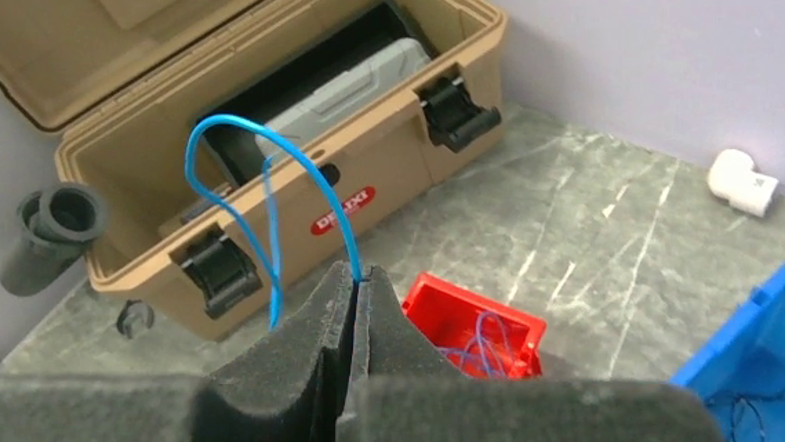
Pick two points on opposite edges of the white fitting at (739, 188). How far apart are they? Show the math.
Actual span ~ 4.8 cm
Edges: (731, 205), (753, 160)
Apparent span = sqrt((753 - 731)**2 + (205 - 160)**2) = 50 px
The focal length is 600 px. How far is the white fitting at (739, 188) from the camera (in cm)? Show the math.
Distance = focal length * actual span / apparent span = 600 * 4.8 / 50 = 57.6 cm
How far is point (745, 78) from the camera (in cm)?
51.7
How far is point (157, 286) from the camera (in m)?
0.510
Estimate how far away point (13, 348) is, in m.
0.741
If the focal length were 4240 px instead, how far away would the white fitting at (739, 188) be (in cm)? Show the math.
Distance = focal length * actual span / apparent span = 4240 * 4.8 / 50 = 407.0 cm
